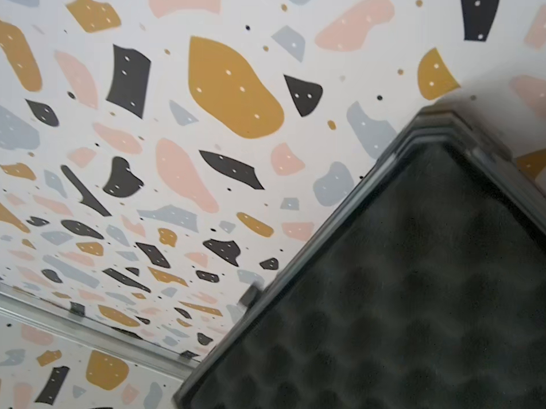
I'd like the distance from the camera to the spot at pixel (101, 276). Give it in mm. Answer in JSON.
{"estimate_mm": 540}
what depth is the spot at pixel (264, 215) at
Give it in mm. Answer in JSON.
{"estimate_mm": 332}
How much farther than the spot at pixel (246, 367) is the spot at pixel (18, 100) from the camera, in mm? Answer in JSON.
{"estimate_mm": 50}
